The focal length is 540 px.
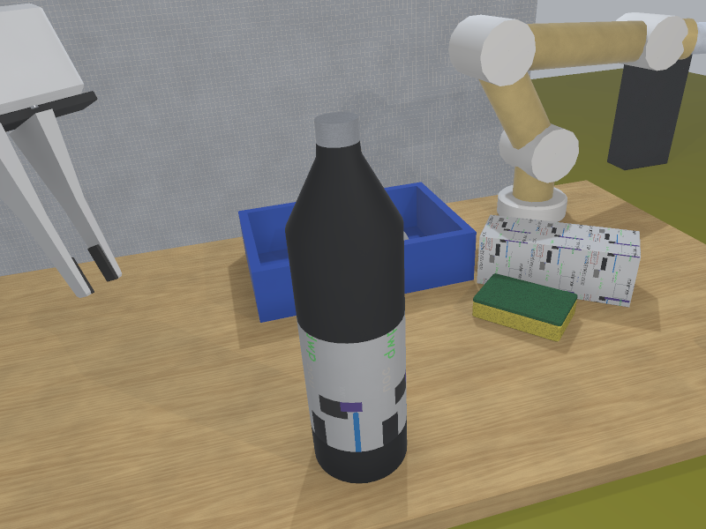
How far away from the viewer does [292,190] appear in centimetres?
118.6

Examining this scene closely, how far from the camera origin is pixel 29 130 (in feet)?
1.045

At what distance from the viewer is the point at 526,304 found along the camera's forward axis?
65.4 centimetres

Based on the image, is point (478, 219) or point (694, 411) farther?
point (478, 219)

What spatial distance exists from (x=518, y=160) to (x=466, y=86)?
374 mm

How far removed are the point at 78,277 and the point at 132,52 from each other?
31.61 inches

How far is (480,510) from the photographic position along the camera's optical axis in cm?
46.9

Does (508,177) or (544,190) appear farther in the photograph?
(508,177)

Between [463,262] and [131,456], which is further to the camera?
[463,262]

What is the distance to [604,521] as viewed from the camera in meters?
1.284

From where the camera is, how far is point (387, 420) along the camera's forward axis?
45.4cm

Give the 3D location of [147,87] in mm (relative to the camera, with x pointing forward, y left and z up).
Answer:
(1018, 383, 331)

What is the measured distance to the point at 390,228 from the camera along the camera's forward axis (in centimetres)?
38.0

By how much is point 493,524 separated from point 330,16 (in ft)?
3.882

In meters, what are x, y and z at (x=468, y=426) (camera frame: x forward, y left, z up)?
(0.531, -0.112, -0.158)

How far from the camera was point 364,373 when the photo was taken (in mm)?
419

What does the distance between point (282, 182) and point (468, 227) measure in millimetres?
546

